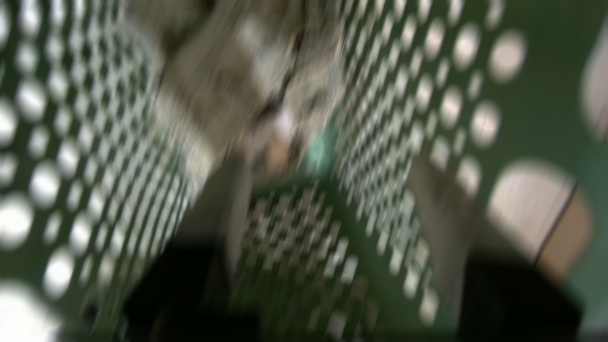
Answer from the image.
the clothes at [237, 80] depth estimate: 317 mm.
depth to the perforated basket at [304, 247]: 420 mm.
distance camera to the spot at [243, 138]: 392 mm.
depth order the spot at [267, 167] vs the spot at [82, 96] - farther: The spot at [267, 167].
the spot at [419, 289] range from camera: 313 mm.
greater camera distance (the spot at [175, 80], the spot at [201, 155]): The spot at [201, 155].
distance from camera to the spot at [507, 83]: 165 mm.
